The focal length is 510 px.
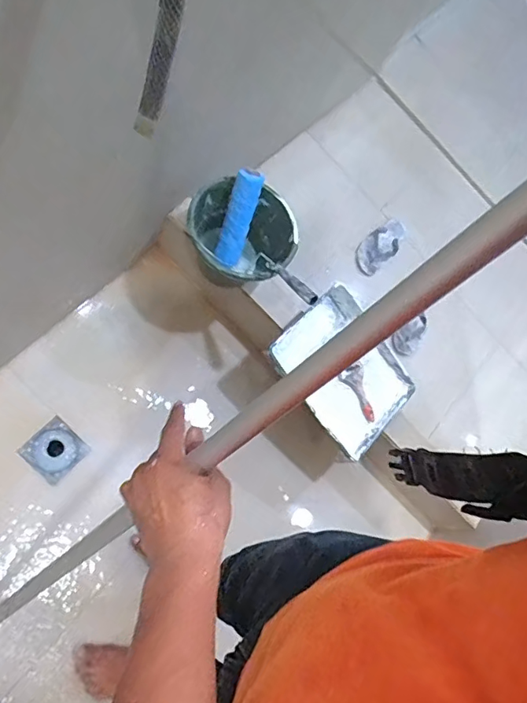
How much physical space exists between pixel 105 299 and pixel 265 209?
0.451 meters

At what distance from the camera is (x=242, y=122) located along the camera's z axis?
5.061 feet

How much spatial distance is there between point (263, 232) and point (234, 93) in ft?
1.785

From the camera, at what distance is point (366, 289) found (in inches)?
61.42

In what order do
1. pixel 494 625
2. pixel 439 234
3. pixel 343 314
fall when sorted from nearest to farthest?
pixel 494 625 → pixel 343 314 → pixel 439 234

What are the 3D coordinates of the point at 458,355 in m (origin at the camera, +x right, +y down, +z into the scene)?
(0.678, 0.015, 1.764)

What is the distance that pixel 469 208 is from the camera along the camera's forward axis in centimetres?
175.1

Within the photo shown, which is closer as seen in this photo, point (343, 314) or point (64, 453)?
point (64, 453)

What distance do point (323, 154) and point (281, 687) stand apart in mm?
1561

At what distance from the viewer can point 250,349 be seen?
1.403 meters

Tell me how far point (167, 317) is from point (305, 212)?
0.613 meters

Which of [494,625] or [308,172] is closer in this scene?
[494,625]

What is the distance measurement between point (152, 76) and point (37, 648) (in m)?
1.114

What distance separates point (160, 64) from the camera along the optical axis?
459 mm

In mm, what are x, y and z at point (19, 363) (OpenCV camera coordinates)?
(-560, 28, 1167)

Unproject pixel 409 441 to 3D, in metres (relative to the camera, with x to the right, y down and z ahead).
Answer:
(0.373, 0.230, 1.301)

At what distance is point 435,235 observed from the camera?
66.76 inches

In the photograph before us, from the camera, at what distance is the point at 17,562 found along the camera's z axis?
3.596ft

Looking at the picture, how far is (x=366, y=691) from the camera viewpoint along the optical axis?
27.6cm

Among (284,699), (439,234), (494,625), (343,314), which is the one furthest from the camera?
(439,234)

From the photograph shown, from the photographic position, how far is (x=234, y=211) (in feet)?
3.782

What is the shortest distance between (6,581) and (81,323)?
585mm

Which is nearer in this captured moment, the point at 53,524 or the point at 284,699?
the point at 284,699
